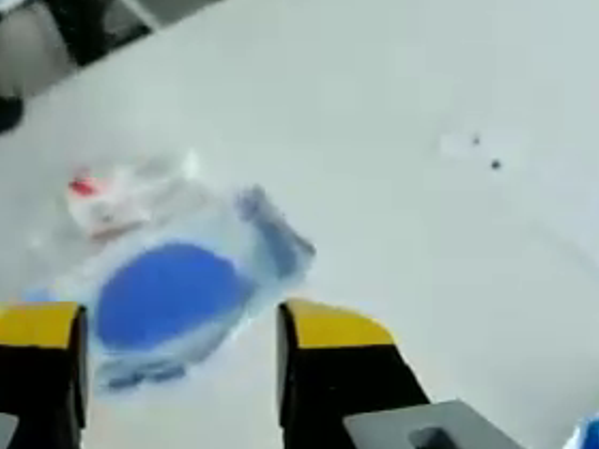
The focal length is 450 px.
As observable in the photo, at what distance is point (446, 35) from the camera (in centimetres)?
48.3

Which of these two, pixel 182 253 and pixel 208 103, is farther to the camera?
pixel 208 103

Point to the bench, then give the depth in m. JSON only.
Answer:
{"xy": [488, 90], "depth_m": 0.414}

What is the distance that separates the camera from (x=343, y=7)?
0.565 m

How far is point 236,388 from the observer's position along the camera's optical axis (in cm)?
28.3

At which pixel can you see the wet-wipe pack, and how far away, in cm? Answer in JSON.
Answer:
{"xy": [178, 287], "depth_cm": 32.2}

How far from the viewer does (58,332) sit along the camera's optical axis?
0.087m

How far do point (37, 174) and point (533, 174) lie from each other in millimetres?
499

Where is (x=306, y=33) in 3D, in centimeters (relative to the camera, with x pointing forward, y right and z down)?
(53.9, 1.6, -23.8)

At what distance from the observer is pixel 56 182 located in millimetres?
430

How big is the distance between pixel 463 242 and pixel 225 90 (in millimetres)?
312

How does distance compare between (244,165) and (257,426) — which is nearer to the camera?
(257,426)

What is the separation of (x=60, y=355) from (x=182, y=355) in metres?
0.225

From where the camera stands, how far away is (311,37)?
0.527 meters

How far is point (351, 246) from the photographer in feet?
1.115

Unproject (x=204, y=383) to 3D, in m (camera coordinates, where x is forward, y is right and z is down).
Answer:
(0.287, -0.056, 0.109)

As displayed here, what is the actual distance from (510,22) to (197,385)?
0.508m

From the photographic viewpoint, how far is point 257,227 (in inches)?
13.70

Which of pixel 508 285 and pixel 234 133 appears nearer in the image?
pixel 508 285
